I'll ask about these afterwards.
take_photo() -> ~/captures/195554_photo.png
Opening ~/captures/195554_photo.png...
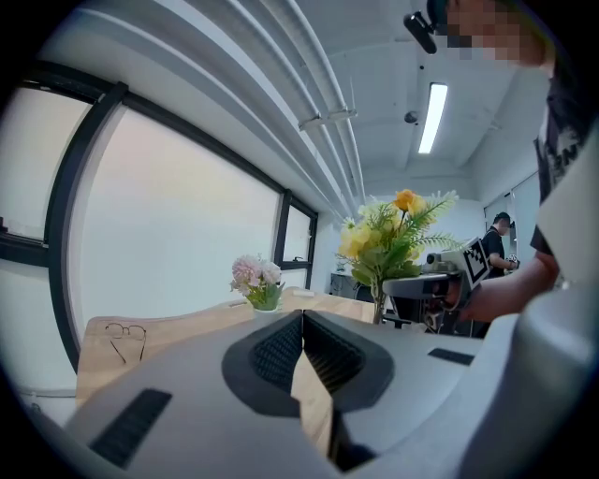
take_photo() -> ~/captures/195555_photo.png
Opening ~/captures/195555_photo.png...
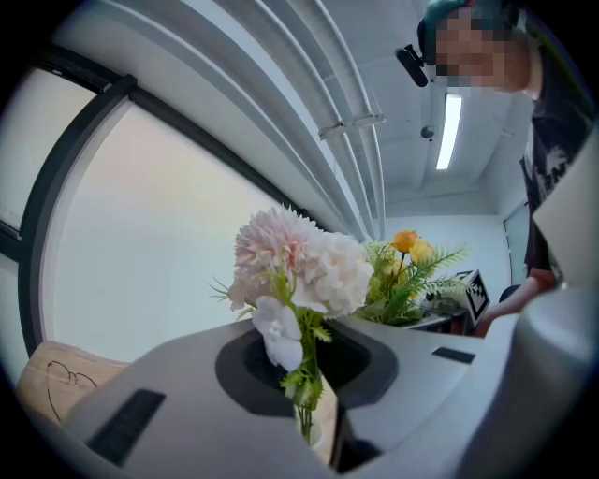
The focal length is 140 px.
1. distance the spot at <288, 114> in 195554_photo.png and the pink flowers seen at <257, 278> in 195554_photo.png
around 110.9 cm
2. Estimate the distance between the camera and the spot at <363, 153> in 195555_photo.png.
around 204.8 cm
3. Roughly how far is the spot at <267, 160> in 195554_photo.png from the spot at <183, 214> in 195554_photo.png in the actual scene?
around 74.3 cm
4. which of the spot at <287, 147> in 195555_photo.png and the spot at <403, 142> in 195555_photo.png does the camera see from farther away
the spot at <403, 142> in 195555_photo.png
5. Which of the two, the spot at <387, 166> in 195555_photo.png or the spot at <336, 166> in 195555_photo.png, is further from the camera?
the spot at <387, 166> in 195555_photo.png
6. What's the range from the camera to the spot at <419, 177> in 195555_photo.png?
around 226.1 cm
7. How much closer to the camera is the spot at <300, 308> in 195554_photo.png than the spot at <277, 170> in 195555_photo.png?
12.3 cm
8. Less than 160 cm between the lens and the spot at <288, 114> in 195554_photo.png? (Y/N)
Y
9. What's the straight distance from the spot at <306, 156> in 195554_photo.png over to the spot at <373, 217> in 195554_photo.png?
around 133.4 cm
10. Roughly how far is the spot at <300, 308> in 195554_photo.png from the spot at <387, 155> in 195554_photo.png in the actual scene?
around 332.5 cm
